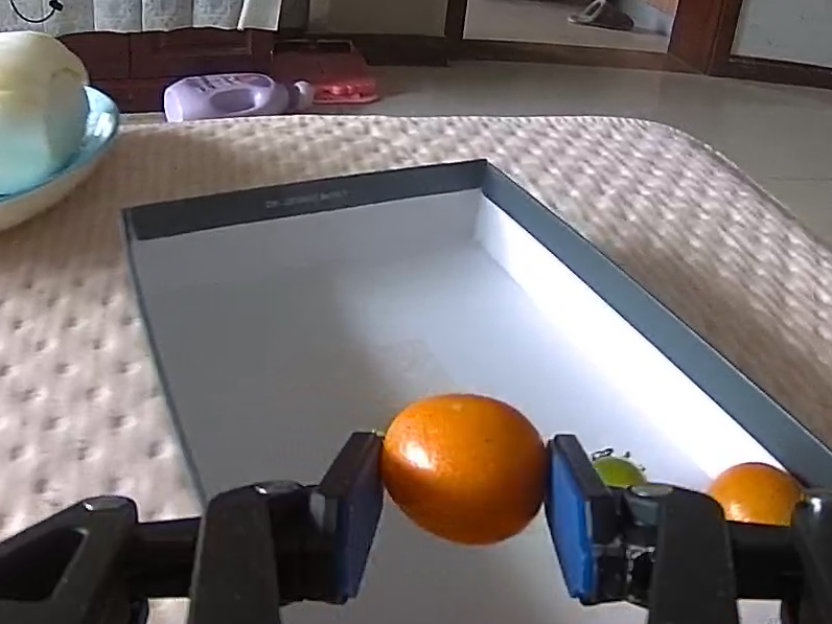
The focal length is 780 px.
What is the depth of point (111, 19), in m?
1.511
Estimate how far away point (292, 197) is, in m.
0.329
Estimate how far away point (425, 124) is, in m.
0.521
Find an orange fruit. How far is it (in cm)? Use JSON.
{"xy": [464, 462], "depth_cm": 13.5}
